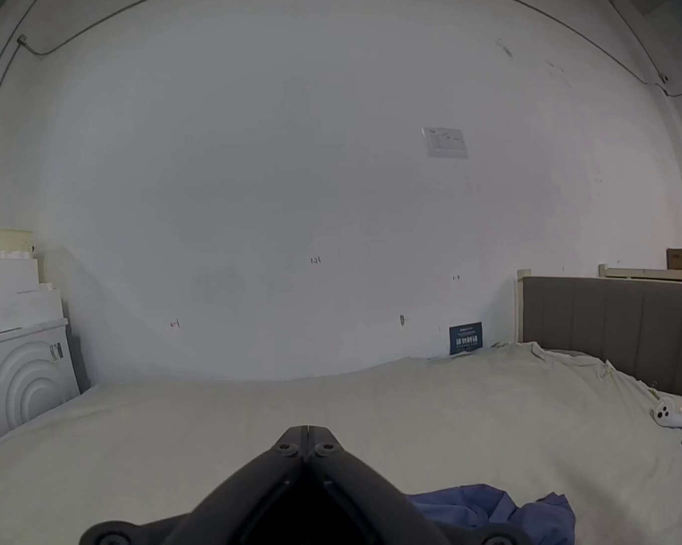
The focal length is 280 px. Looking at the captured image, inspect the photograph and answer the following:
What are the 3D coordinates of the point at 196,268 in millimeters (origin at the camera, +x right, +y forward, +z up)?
(-608, 1087, 27)

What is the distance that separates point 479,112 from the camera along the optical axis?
126.5cm

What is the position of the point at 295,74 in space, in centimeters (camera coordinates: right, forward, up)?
(-18.6, 115.5, 97.3)

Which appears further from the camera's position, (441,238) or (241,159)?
(441,238)

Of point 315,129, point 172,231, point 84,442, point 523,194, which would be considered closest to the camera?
point 84,442

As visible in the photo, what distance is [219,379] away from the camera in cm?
107.8

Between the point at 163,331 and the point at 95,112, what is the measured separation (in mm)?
1363

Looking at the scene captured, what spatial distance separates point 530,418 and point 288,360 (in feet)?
2.985

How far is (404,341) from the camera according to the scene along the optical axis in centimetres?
117.7

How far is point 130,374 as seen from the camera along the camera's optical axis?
40.49 inches

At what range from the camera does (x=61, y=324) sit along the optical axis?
2.804ft

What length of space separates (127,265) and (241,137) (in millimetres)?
788

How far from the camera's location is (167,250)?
1073mm

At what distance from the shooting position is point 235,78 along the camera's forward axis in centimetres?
112.0

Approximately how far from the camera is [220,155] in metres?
1.108

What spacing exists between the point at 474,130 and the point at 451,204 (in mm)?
465

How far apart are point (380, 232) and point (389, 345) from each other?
0.478 meters

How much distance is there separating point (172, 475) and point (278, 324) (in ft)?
2.454

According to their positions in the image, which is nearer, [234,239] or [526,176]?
[234,239]

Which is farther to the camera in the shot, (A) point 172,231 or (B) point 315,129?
(B) point 315,129

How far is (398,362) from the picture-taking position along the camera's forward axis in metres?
1.133

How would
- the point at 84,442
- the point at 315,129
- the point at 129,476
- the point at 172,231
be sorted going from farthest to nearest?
the point at 315,129 → the point at 172,231 → the point at 84,442 → the point at 129,476

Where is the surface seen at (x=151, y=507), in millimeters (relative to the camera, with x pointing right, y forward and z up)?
(-334, 301, -419)
